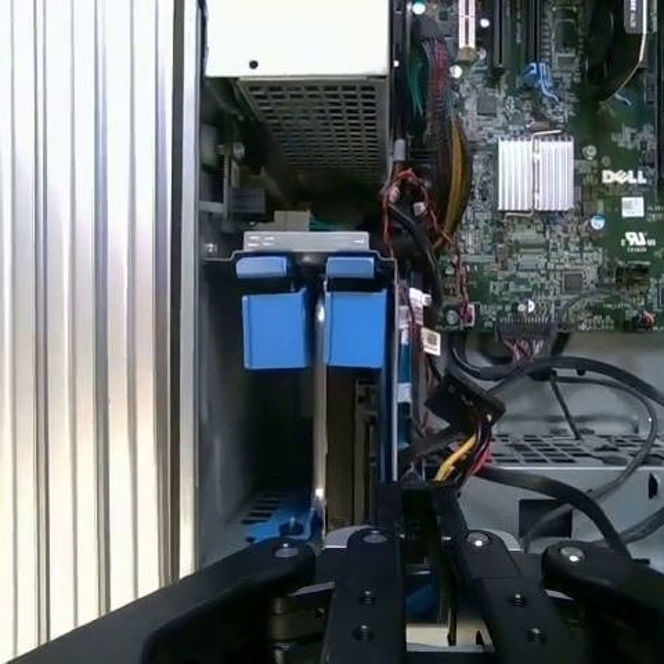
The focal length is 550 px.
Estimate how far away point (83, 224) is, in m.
0.348
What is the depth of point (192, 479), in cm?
18.5
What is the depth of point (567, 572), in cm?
9.3
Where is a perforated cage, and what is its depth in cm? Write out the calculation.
Position in the image: (329, 125)
Endpoints: (269, 130), (386, 130)
Span in pixels = 386 − 269 = 117 px
Real span ≈ 5.0 cm
Distance = focal length × real span ÷ span in pixels = 550 × 5.0 ÷ 117 = 23.5 cm
